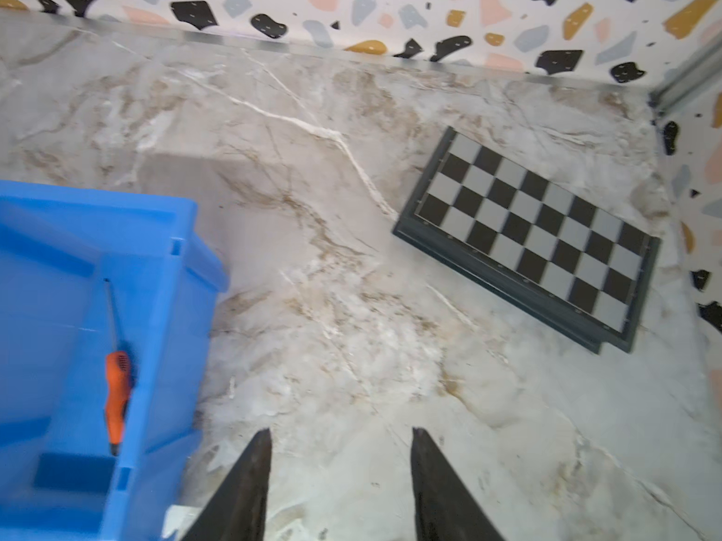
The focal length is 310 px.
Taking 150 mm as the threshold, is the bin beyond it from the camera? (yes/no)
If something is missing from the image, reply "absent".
yes

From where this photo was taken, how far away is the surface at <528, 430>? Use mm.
314 mm

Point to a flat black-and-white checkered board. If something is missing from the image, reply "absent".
<534, 235>

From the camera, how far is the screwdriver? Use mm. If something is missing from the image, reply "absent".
262 mm

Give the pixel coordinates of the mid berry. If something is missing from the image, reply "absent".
absent

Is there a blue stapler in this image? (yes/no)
no

